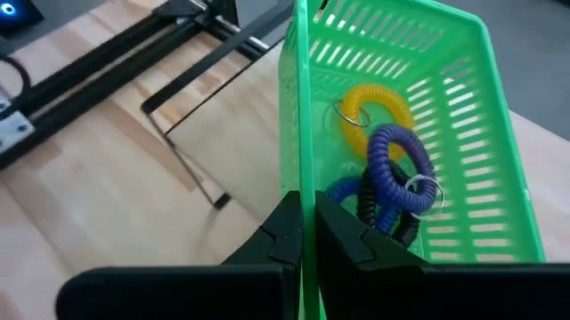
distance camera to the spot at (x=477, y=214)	16.2 centimetres
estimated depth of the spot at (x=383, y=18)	17.6 centimetres
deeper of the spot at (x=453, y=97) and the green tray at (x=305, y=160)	The spot at (x=453, y=97)
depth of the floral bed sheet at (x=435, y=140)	No floral bed sheet in view
